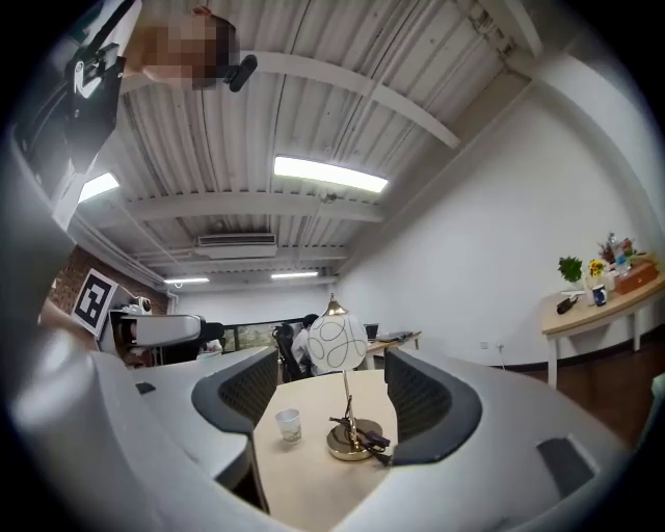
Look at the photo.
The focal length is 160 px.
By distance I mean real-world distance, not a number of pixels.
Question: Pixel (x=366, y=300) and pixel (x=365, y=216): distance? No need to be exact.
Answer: ~6 ft

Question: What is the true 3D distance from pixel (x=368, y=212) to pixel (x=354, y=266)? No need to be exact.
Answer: ~6 ft

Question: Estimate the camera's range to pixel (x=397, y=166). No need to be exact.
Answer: ~7 ft

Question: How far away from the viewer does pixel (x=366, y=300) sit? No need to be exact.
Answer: ~12 ft

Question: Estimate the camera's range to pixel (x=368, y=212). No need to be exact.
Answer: ~9 ft

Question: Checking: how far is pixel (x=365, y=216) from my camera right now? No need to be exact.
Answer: ~9 ft

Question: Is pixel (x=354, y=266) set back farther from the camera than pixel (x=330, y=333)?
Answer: Yes

